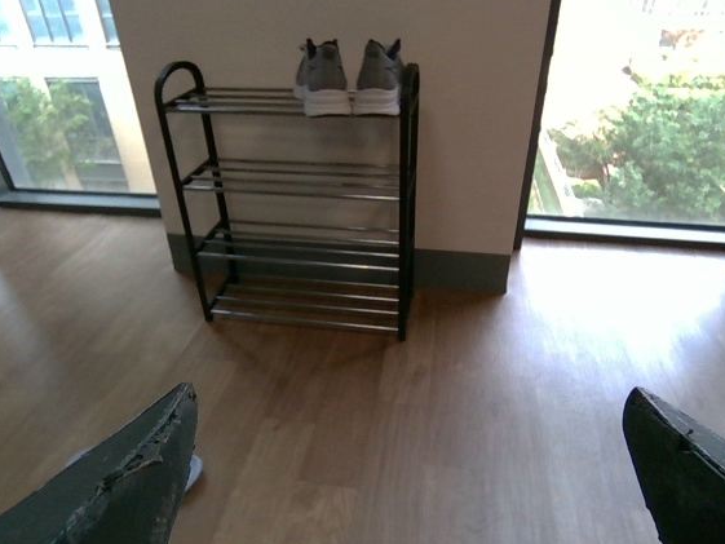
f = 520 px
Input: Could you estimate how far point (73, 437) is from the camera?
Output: Approximately 882 mm.
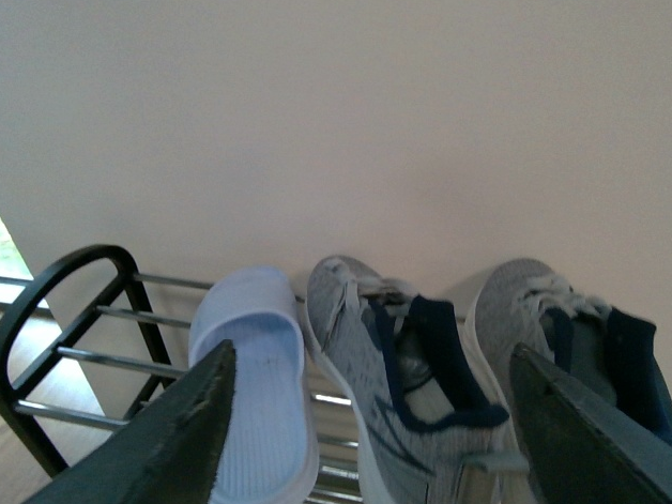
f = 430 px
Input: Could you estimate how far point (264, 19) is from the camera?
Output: Approximately 359 mm.
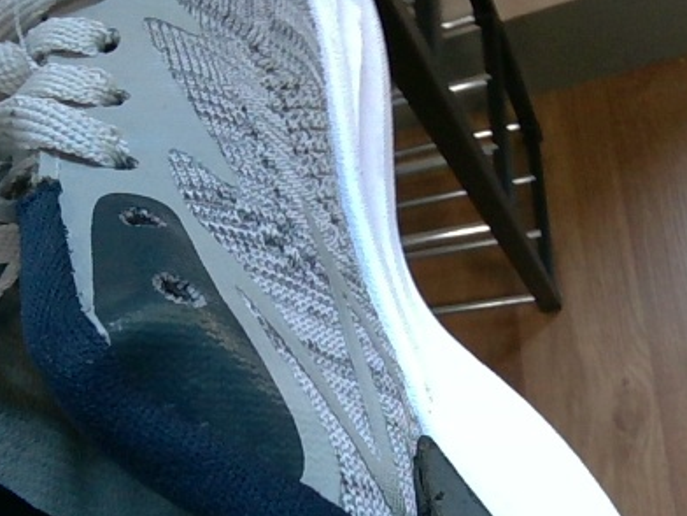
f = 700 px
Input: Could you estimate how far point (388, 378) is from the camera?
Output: Approximately 92 mm.
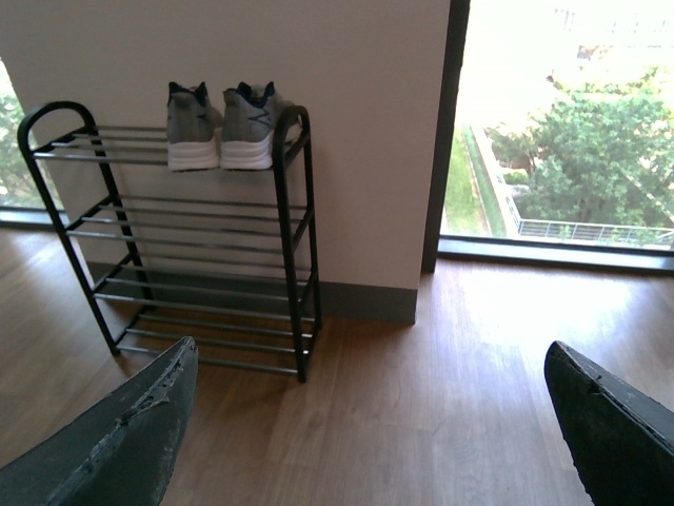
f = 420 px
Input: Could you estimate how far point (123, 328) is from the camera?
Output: Approximately 1052 mm.
